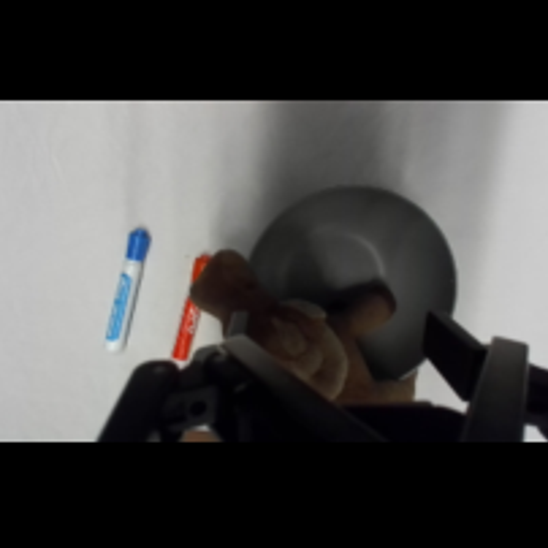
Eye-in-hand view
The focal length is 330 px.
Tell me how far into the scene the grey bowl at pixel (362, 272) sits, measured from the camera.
Approx. 324 millimeters.
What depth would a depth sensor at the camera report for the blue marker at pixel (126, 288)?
Approx. 317 millimeters.
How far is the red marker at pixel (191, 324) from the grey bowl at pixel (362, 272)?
Approx. 176 millimeters.
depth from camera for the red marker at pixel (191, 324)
Approx. 322 millimeters.
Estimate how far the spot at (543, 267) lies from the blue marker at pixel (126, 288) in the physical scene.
Approx. 414 millimeters.
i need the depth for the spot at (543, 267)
Approx. 330 millimeters.
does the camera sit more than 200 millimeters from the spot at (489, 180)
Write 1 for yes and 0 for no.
1
